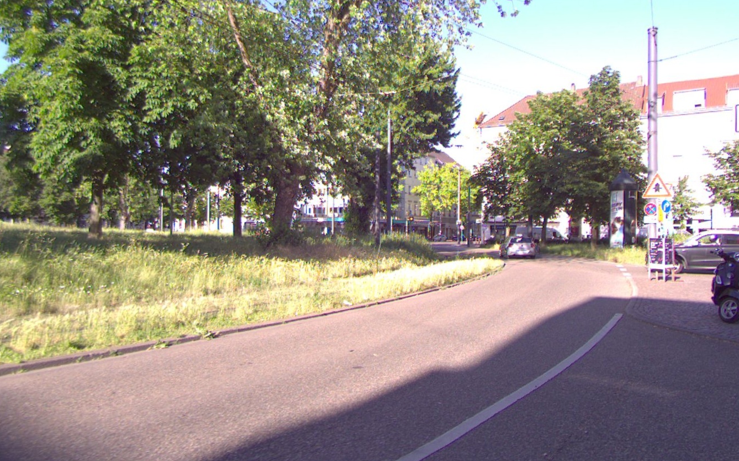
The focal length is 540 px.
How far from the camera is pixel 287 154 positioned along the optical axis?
19289 mm

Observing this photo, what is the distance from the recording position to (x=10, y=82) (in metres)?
21.3

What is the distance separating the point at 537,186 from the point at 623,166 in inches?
451

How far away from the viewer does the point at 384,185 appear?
49282 mm

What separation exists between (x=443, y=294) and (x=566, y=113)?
104ft

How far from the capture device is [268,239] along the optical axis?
21.5 metres

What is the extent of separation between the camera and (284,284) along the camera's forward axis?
14.1 m

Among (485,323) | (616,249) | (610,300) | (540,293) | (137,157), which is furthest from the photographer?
(616,249)

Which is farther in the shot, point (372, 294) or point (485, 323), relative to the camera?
point (372, 294)

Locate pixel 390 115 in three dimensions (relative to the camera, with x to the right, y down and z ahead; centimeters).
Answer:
(157, -865, 4266)

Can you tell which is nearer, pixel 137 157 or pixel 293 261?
pixel 293 261

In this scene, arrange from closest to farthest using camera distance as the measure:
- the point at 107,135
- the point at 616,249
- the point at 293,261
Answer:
the point at 293,261, the point at 107,135, the point at 616,249

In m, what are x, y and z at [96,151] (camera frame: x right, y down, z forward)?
(-10.07, -2.78, 19.50)

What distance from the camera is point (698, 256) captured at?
67.8 ft

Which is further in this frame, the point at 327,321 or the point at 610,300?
the point at 610,300

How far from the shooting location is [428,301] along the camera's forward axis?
11.1 metres

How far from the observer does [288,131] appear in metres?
19.1

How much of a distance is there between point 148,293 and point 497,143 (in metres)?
50.1

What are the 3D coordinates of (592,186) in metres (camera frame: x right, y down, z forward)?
(14.99, -2.88, 37.62)

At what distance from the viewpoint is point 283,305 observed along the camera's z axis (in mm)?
9894

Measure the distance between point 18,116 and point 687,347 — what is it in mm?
24588

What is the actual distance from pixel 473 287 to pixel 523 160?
3581 centimetres

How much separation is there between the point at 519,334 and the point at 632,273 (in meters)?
12.0
